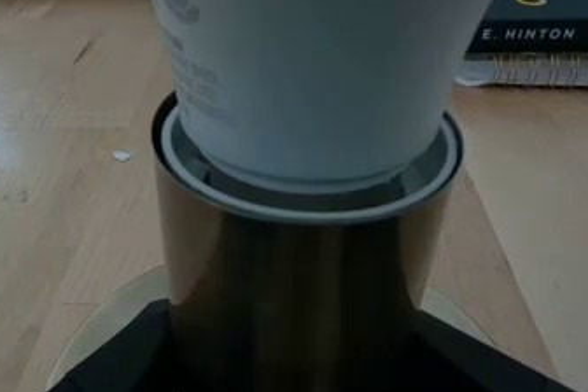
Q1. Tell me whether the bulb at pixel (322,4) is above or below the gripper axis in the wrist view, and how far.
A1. up 5.7 cm

